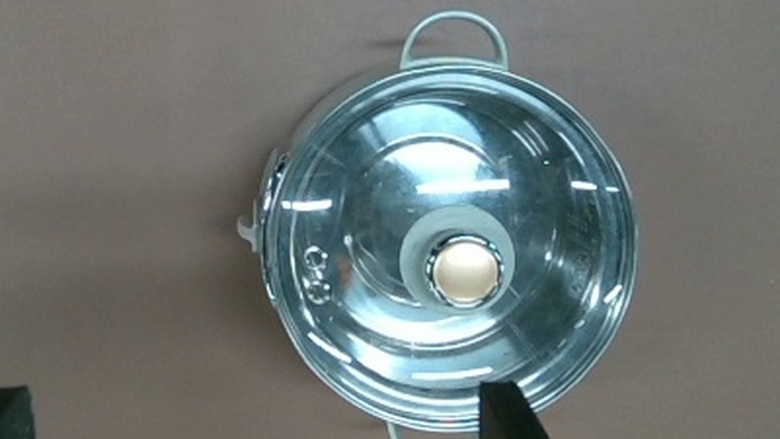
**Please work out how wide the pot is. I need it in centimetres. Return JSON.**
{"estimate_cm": 24.4}

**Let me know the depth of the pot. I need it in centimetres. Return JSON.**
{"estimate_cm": 45.6}

